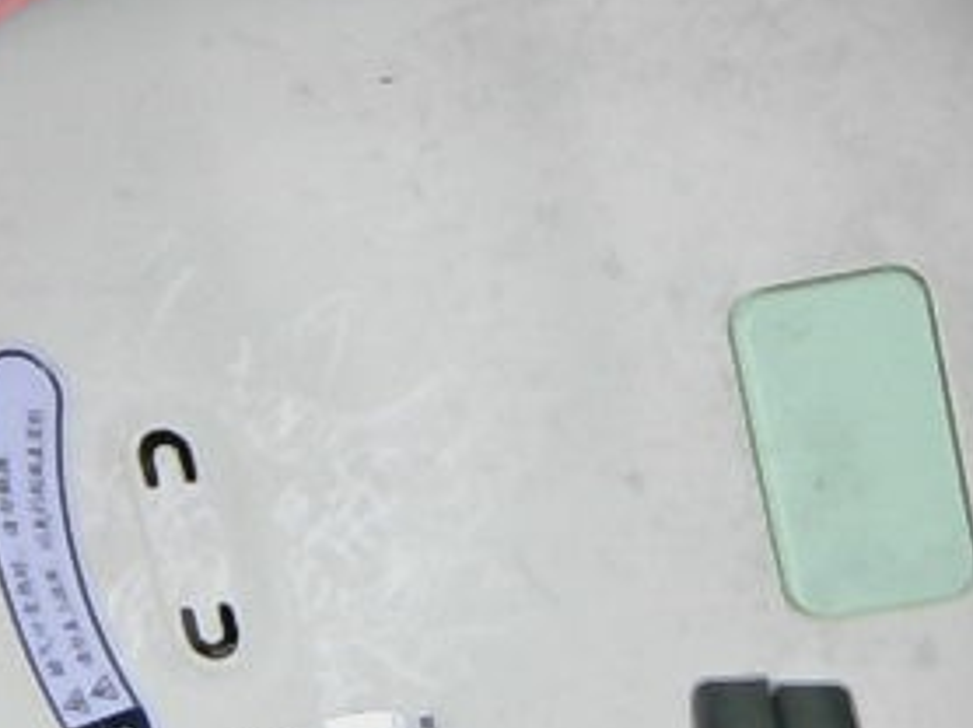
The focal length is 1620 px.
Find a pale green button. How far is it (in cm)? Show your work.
Location: (841, 372)
Edges: (824, 280), (885, 607)
Size in pixels = √((885 − 824)² + (607 − 280)²) = 333 px
True size ≈ 4.4 cm
Depth = focal length × true size / size in pixels = 1620 × 4.4 / 333 = 21.4 cm
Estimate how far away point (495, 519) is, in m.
0.214
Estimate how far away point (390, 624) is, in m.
0.219
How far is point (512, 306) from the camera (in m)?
0.208
